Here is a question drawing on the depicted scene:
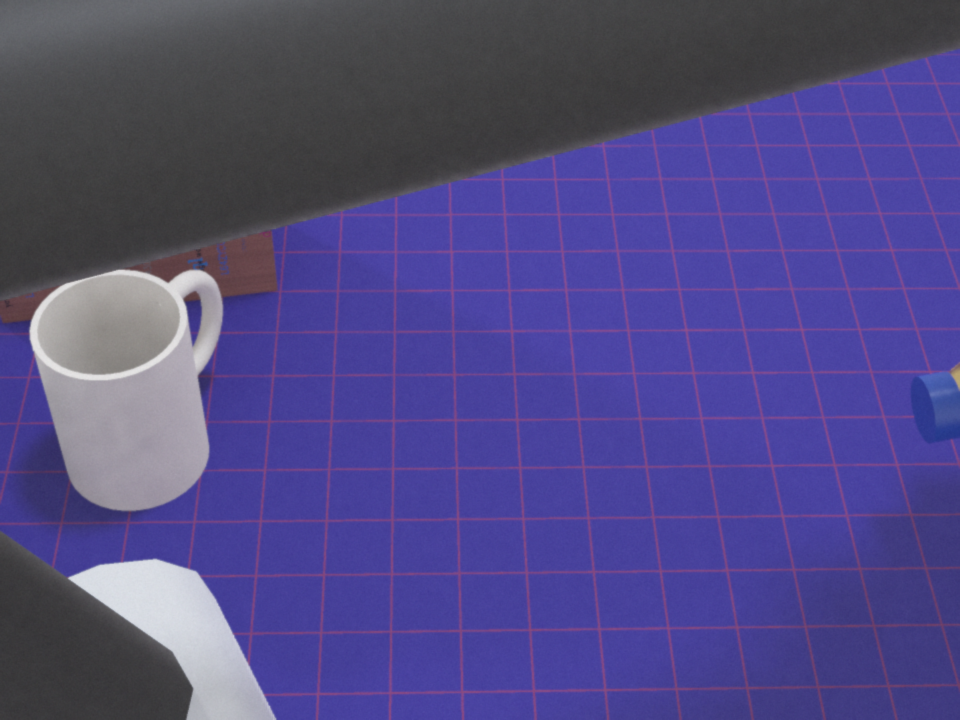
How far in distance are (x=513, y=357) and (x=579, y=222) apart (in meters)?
0.11

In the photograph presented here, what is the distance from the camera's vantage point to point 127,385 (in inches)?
25.95

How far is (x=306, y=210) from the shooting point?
0.33m

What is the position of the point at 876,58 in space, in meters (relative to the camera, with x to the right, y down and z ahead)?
(0.102, -0.077, 0.390)

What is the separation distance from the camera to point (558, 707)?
653 millimetres

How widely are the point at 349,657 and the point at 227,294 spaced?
23.7 cm

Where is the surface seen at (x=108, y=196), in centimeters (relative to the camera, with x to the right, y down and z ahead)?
(-7.3, -3.2, 29.8)

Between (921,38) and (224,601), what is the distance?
1.378 ft

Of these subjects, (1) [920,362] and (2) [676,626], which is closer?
(2) [676,626]

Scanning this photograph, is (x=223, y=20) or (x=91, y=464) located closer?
(x=223, y=20)

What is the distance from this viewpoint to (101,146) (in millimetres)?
292

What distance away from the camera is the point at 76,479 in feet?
2.36

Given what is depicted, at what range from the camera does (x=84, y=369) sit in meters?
0.73

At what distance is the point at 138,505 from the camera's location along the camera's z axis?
2.356 feet

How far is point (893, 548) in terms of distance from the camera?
28.16 inches

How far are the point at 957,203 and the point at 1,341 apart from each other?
54.4cm

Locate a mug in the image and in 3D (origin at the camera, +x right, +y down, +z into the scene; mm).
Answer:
(141, 409), at (-150, 22, 673)

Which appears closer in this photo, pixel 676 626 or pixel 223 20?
pixel 223 20
